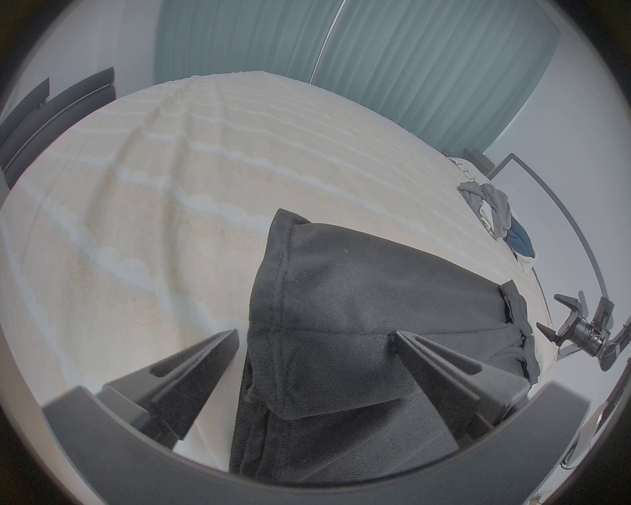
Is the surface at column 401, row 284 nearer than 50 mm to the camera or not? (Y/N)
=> N
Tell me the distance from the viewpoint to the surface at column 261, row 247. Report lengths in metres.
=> 0.111 m
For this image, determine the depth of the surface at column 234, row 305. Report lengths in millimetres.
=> 86 mm
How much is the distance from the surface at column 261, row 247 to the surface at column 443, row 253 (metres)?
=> 0.227 m
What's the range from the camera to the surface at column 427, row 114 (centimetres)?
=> 99.2 cm
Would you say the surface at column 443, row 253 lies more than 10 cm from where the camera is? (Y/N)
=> Y
